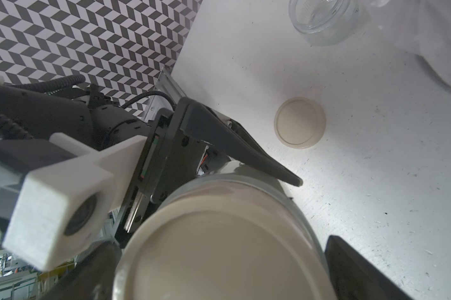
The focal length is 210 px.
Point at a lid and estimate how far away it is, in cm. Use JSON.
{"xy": [299, 116], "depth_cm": 35.0}
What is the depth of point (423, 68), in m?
0.257
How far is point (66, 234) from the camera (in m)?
0.078
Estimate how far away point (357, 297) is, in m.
0.070
